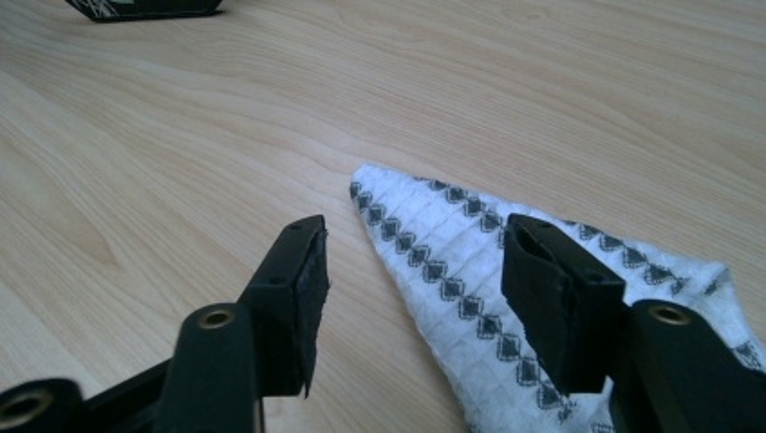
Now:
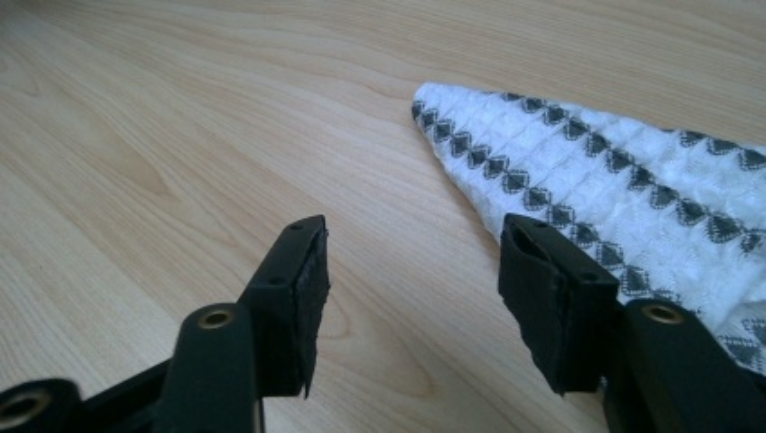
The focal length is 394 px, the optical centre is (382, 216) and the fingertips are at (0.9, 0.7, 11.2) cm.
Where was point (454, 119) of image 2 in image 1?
[385, 205]
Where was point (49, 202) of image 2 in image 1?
out of view
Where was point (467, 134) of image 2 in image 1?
[396, 220]
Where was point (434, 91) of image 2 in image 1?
[370, 174]
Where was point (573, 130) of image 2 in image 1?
[488, 223]
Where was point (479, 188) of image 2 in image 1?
[403, 275]
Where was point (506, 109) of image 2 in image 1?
[431, 199]
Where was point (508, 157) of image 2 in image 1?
[430, 247]
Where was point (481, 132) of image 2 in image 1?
[408, 220]
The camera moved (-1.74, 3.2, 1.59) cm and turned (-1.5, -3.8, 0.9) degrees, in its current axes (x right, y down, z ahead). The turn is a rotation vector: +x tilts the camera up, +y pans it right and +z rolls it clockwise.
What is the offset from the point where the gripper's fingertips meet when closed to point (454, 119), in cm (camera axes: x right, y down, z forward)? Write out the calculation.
Same point in image 1: (385, 205)
Lens distortion: small
Without the rotation = (385, 205) rotated by (1.5, 3.8, -0.9) degrees = (411, 194)
Shift in y = 194 - 119 = 75 px
Pixels from centre = 194 - 216 = -22 px
Depth = (focal length * move down - pixels from centre * move ahead) / shift = (394 * 3.2 - (-22) * 1.59) / 75 = (1260.8 - (-34.98)) / 75 = 1295.78 / 75 = 17.3 cm
Right of the camera = (x - centre x) * depth / focal length = (454 - 382) * 17.3 / 394 = 3.2 cm
Down from the camera = (y - centre y) * depth / focal length = (119 - 216) * 17.3 / 394 = -4.3 cm
Offset = (right, down, depth) - fingertips = (3.2, -4.3, 17.3) - (0.9, 0.7, 11.2) = (2.3, -5.0, 6.1) cm
Between the fingers? no
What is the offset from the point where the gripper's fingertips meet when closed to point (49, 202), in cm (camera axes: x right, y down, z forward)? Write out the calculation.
Same point in image 1: out of view, so can't triangulate
Depth by eye ≈ 20.2 cm
Right of the camera = (x - centre x) * depth / focal length = (49 - 382) * 20.2 / 394 = -17.1 cm
Down from the camera = (y - centre y) * depth / focal length = (202 - 216) * 20.2 / 394 = -0.7 cm
Offset = (right, down, depth) - fingertips = (-17.1, -0.7, 20.2) - (0.9, 0.7, 11.2) = (-18.0, -1.4, 9.0) cm
Between the fingers? no
